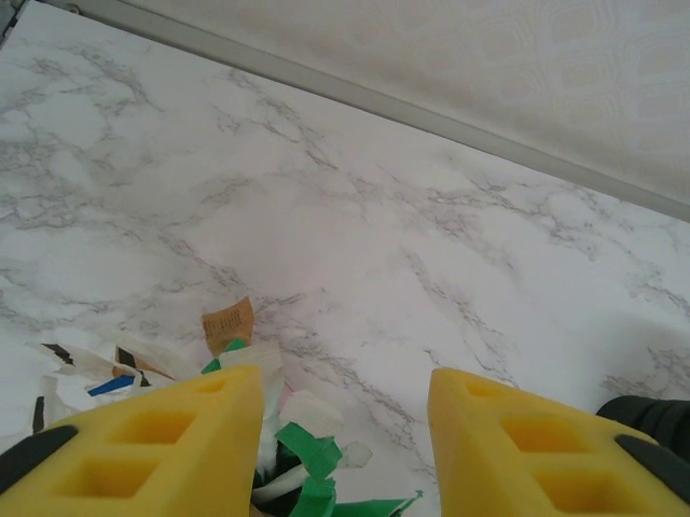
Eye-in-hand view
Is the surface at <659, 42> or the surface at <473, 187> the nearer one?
the surface at <659, 42>
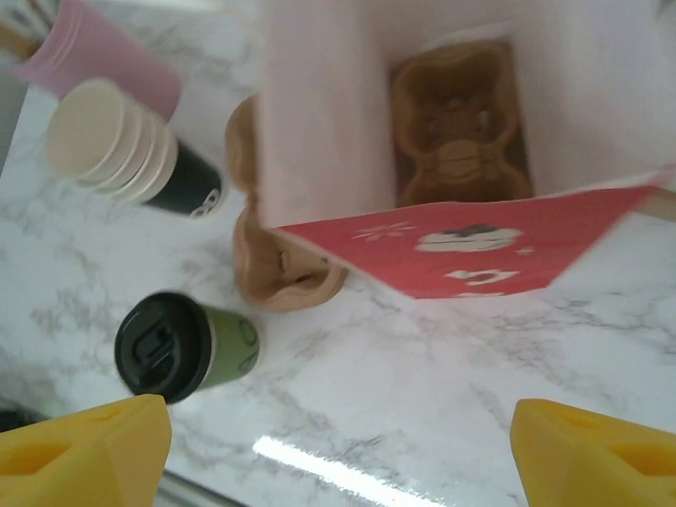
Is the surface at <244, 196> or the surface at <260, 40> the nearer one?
the surface at <260, 40>
